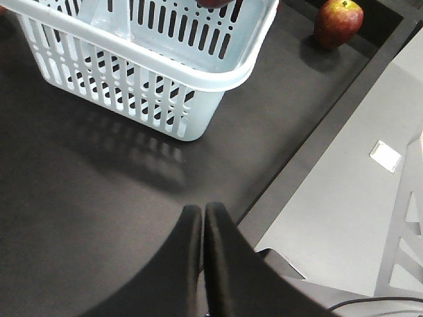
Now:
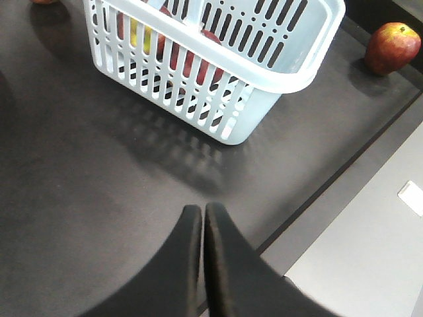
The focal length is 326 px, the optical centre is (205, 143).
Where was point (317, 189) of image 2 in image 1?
[276, 171]
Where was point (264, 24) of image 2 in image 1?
[208, 18]
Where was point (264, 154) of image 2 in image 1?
[223, 144]
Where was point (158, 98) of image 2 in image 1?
[111, 104]
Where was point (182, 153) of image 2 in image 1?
[142, 156]
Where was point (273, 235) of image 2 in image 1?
[237, 221]
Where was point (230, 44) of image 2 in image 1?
[180, 40]
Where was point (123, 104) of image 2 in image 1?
[77, 114]
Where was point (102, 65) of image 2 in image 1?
[50, 77]
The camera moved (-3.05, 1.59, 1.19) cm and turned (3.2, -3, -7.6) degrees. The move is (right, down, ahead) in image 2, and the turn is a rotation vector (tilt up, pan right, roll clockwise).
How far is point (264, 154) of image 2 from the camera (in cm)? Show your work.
In image 1: (223, 144)
Lens distortion: small
Without the rotation = (223, 144) rotated by (-3.2, 3, 7.6) degrees = (239, 166)
Disparity in x = 239 - 264 = -25 px
Pixels from centre = 239 - 205 = 34 px
Depth = (focal length · move right - pixels from centre · move ahead) / disparity = (326 · (-3.05) - 34 · 1.19) / (-25) = (-994.3 - 40.46) / (-25) = -1034.76 / (-25) = 41.4 cm
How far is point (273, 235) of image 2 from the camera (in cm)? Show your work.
In image 1: (237, 221)
Lens distortion: small
Without the rotation = (237, 221) rotated by (-3.2, 3, 7.6) degrees = (243, 246)
Disparity in x = 243 - 273 = -30 px
Pixels from centre = 243 - 205 = 38 px
Depth = (focal length · move right - pixels from centre · move ahead) / disparity = (326 · (-3.05) - 38 · 1.19) / (-30) = (-994.3 - 45.22) / (-30) = -1039.52 / (-30) = 34.7 cm
